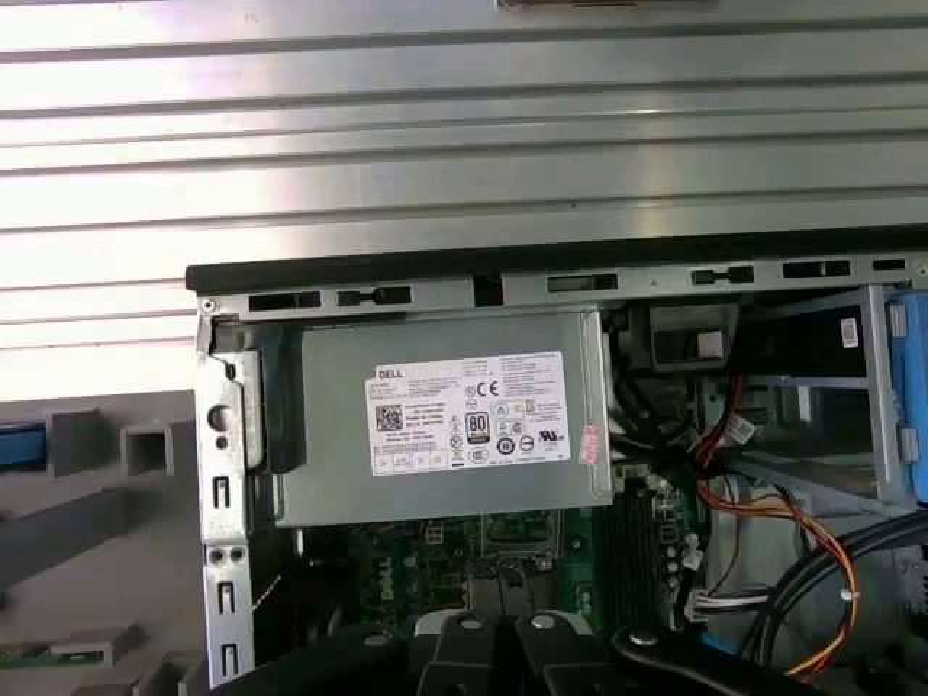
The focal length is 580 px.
### Judging by the image, how wide do you think the power supply box is?
About 7.7 cm

### What's the real length of the power supply box, longest dimension?
About 11.6 cm

